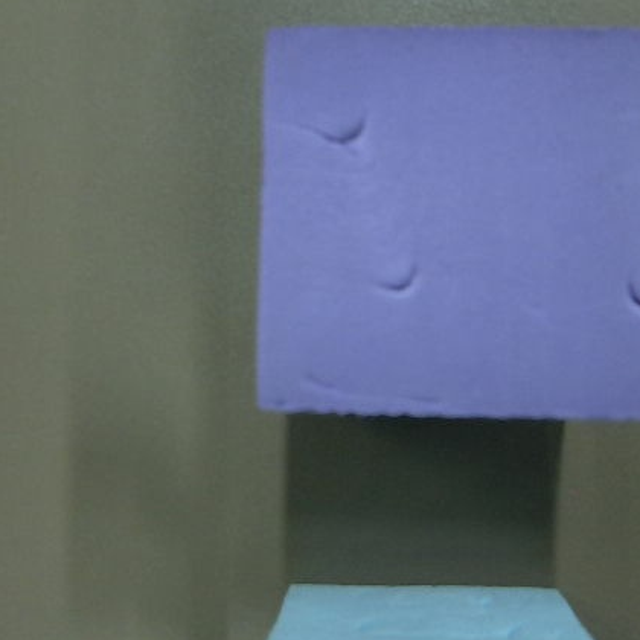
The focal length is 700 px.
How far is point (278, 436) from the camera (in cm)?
16.8
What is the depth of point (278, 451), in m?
0.168
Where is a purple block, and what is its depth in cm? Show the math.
Location: (460, 259)
Endpoints: (460, 29), (460, 415)
Span in the image = 415 - 29 = 386 px
True span ≈ 6.0 cm
Depth = focal length × true span / span in the image = 700 × 6.0 / 386 = 10.9 cm
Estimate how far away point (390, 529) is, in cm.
16.6
